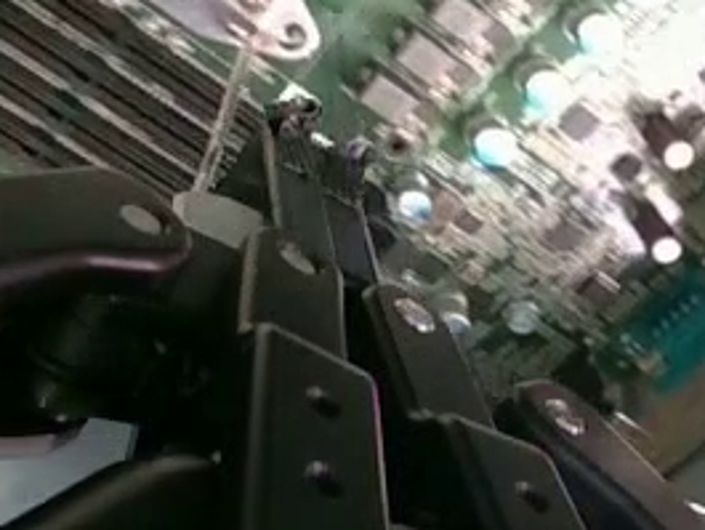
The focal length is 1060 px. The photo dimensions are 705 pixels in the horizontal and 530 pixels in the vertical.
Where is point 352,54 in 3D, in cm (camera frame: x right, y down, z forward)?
(0.0, -4.2, 21.0)

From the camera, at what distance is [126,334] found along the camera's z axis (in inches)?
4.26

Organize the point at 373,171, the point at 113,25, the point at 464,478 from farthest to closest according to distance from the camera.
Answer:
the point at 373,171, the point at 113,25, the point at 464,478

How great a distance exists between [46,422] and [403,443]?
0.037 m

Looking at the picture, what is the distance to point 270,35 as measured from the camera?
20.5 centimetres

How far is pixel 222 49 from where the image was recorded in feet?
0.677

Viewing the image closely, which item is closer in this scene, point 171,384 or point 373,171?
point 171,384

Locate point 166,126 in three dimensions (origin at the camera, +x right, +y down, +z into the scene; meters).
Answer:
(-0.038, -0.028, 0.212)

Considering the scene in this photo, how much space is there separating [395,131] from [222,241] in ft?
0.319

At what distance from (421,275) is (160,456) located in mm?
151

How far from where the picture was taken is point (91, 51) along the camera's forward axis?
0.202 m

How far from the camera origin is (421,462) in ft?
0.348

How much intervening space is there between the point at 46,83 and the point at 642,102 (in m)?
0.120

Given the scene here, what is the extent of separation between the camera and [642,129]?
0.223 metres

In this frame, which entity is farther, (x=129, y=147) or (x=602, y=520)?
(x=129, y=147)

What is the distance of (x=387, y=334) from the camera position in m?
0.123

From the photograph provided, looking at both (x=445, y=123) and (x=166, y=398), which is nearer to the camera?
(x=166, y=398)

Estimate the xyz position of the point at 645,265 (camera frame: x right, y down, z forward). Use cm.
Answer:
(6.3, 0.0, 24.2)

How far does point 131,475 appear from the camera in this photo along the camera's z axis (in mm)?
87

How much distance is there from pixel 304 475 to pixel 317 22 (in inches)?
5.37

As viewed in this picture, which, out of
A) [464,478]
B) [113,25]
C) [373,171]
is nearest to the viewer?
[464,478]

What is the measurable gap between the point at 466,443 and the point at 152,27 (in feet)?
0.419

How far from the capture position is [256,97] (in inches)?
8.37
